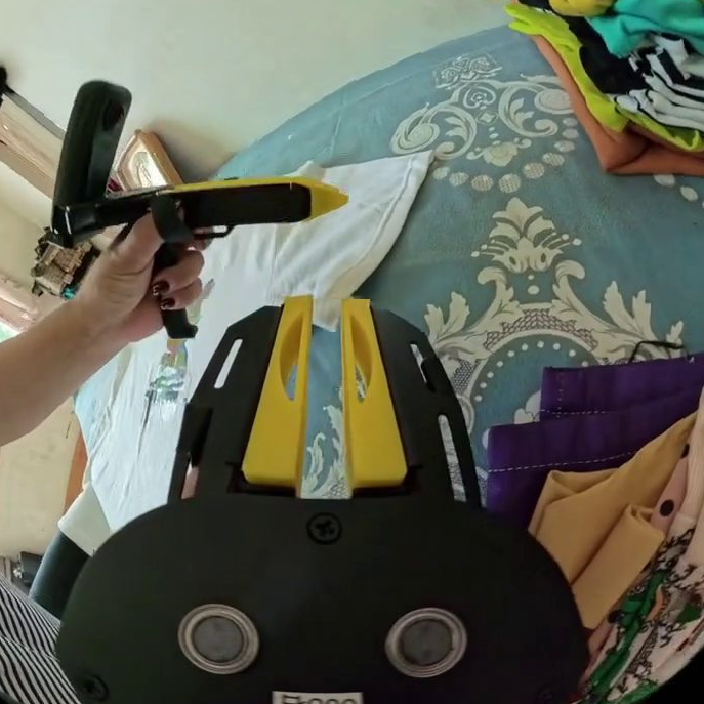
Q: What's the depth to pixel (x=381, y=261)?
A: 0.31m.
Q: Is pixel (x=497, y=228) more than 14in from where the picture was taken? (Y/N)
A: N.
